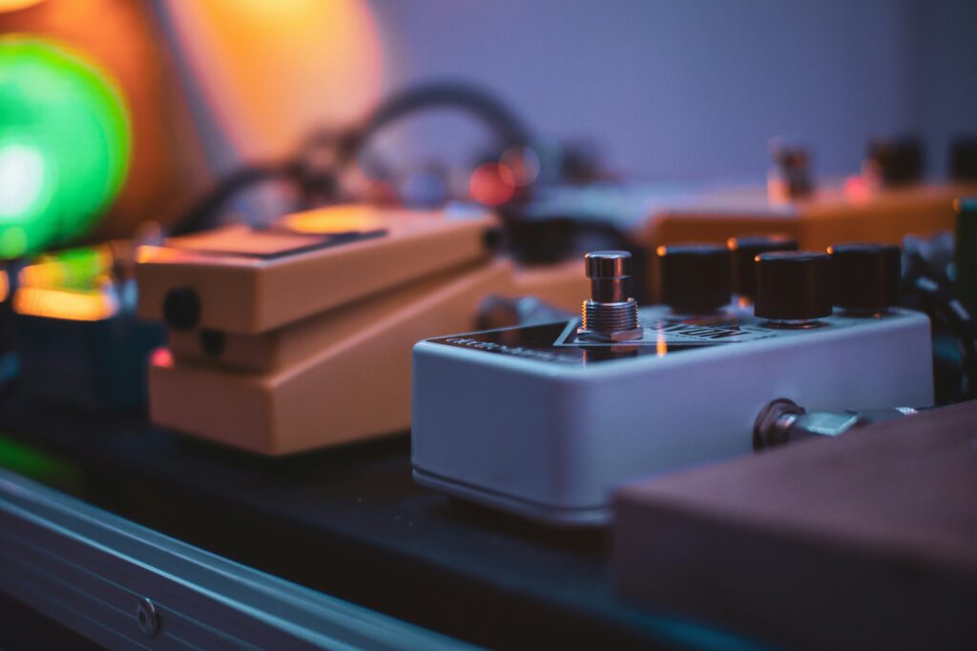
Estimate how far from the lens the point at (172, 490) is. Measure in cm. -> 39.4 cm
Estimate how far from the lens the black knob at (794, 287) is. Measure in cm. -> 34.2 cm
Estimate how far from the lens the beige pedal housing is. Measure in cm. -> 40.7 cm
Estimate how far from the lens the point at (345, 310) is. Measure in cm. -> 41.4 cm
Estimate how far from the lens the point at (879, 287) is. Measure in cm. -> 35.5 cm
